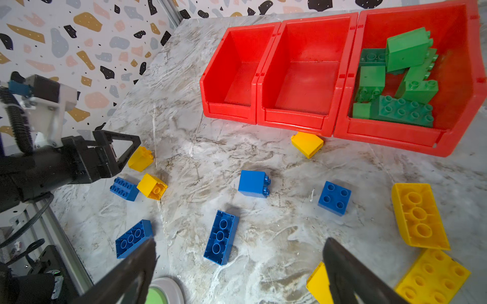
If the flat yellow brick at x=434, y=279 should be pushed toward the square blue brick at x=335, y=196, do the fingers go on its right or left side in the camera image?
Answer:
right
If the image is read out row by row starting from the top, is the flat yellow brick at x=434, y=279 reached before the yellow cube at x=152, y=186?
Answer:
no
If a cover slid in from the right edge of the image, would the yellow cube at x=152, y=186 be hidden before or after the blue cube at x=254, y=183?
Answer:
after
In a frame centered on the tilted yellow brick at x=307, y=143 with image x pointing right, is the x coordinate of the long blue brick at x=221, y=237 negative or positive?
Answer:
negative
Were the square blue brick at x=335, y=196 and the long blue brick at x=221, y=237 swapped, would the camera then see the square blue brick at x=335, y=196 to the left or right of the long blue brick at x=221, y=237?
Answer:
left
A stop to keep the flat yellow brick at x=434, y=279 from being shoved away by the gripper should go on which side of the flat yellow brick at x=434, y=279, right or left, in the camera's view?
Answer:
right
